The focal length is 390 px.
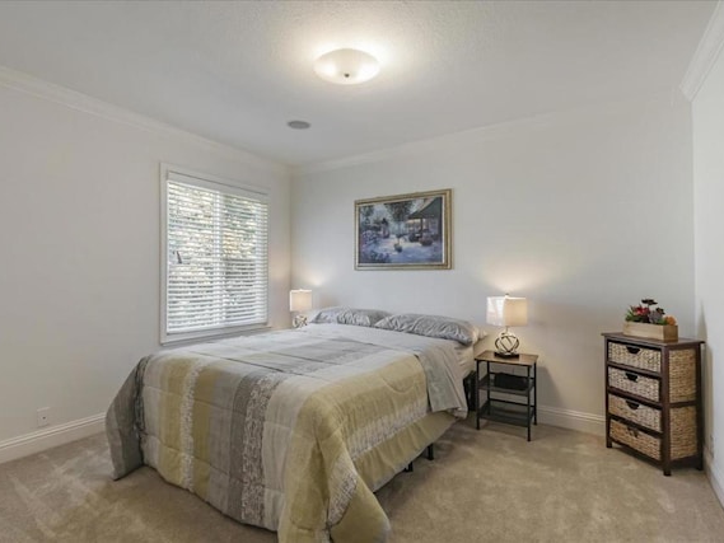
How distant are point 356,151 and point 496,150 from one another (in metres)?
1.51

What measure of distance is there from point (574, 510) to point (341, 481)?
1.36 metres

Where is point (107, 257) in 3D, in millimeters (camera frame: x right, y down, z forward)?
(-2107, -116, 3154)

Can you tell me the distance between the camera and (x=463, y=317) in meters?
3.77

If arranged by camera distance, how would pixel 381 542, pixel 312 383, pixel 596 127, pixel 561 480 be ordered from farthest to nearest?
pixel 596 127 > pixel 561 480 > pixel 312 383 > pixel 381 542

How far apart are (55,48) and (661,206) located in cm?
424

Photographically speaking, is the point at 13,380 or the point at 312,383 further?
the point at 13,380

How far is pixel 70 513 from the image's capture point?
1.99 meters

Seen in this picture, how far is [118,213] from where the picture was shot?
3.24m

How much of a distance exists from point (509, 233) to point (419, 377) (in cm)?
177

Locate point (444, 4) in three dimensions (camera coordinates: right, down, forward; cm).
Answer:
(42, -135, 197)

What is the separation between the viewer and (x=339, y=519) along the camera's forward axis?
1.58m

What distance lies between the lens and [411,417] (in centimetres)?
235

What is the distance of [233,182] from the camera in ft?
13.9

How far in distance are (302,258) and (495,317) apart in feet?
8.54

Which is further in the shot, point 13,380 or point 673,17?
point 13,380

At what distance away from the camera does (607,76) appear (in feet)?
8.97

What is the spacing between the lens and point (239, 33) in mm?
2180

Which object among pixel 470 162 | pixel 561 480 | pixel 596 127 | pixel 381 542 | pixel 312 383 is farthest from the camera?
pixel 470 162

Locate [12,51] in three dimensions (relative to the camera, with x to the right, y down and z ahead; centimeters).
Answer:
(-216, -136, 234)

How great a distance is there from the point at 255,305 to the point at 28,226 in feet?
7.50

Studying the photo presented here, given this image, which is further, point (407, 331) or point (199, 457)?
point (407, 331)

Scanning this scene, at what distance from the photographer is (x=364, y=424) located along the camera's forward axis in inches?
76.5
